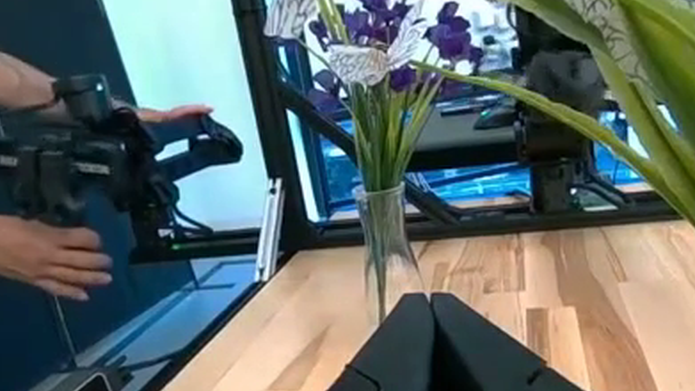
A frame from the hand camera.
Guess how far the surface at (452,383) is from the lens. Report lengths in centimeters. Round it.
approx. 8 centimeters
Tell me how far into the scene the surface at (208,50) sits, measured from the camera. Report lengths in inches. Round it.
approx. 135 inches
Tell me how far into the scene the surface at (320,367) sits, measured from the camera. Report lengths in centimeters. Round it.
approx. 50 centimeters
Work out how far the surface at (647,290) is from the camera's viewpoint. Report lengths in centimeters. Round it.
approx. 52 centimeters
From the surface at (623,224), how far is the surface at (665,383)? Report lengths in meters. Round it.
approx. 0.35 meters
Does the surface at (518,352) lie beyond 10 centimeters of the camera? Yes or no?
no
